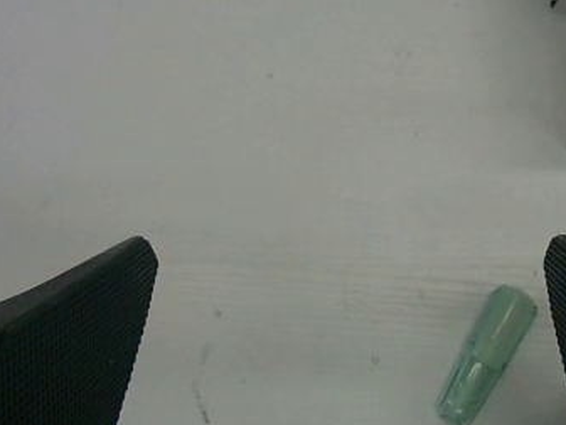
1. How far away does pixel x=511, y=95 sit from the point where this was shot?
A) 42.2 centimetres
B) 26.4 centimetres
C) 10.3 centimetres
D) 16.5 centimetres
A
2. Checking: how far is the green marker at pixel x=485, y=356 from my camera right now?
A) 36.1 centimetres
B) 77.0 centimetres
A
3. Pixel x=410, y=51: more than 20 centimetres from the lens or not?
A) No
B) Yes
B
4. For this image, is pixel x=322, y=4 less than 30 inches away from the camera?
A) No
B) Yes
B
